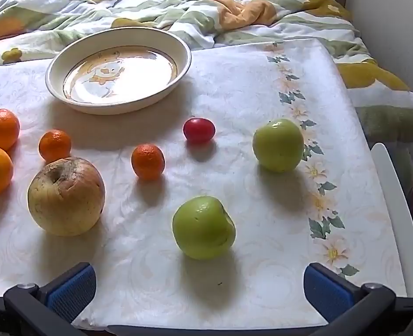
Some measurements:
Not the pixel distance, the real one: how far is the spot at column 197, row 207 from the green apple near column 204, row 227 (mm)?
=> 18 millimetres
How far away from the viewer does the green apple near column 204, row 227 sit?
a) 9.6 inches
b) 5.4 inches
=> a
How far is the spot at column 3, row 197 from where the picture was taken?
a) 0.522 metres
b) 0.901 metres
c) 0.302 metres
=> c
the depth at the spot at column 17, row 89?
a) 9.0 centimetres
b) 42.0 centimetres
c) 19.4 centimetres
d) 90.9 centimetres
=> b
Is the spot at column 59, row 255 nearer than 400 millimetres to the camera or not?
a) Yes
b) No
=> a
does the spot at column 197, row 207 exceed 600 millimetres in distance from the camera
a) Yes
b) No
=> b
